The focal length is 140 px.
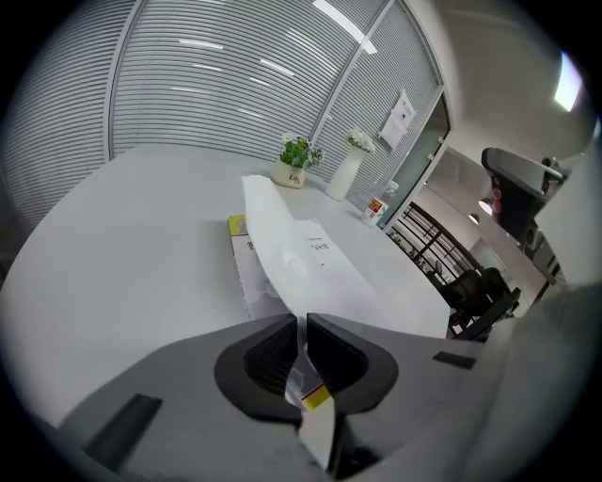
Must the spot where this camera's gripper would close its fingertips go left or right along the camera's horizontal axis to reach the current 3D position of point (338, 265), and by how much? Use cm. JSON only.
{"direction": "right", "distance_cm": 5.6}

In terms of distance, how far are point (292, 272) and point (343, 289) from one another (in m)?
0.11

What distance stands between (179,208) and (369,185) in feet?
5.17

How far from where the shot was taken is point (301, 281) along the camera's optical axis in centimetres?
13.3

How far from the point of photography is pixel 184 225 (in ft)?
0.58

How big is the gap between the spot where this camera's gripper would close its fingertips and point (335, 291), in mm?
93

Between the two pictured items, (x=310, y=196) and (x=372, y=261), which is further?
(x=310, y=196)

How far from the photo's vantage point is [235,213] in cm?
25.3

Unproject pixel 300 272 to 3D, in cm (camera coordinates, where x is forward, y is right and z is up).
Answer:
(13.7, -0.1, -3.0)

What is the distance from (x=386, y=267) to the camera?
0.32m

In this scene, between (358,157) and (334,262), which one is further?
(358,157)

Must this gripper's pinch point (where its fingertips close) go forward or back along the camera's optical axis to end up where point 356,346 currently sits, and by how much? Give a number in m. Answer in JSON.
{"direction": "back", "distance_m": 0.052}

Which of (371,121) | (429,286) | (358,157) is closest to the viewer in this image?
(429,286)

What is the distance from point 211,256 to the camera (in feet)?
0.52

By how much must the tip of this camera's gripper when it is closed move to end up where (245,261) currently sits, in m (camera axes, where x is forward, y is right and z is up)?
(0.065, -0.079, 0.028)

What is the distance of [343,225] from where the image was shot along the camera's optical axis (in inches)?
16.38

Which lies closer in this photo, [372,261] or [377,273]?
[377,273]

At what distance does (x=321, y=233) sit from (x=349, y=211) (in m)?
0.34

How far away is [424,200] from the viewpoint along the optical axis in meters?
4.43

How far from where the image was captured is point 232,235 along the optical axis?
0.20 meters

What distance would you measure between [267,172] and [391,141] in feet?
4.12

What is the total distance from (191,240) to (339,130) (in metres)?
1.08

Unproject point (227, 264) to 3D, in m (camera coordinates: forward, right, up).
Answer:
(0.163, -0.092, -0.028)

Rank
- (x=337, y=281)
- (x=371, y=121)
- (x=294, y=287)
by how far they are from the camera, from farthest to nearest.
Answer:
(x=371, y=121), (x=337, y=281), (x=294, y=287)

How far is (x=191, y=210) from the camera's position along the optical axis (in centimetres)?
20.8

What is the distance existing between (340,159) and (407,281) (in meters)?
1.00

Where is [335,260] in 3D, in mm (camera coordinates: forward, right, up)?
(248, 60, -33)
